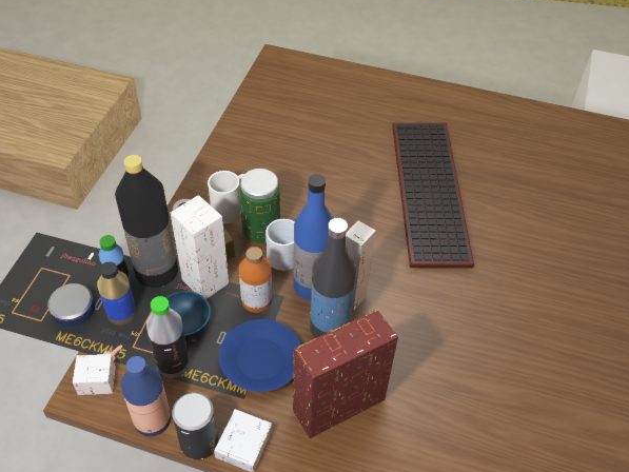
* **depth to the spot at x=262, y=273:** 1.38 m
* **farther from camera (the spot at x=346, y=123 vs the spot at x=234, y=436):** the spot at x=346, y=123
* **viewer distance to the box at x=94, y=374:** 1.31 m
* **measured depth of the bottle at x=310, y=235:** 1.34 m
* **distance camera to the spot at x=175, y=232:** 1.38 m
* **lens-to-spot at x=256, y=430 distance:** 1.27 m
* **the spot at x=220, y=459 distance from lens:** 1.26 m
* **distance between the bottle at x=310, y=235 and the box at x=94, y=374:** 0.46 m
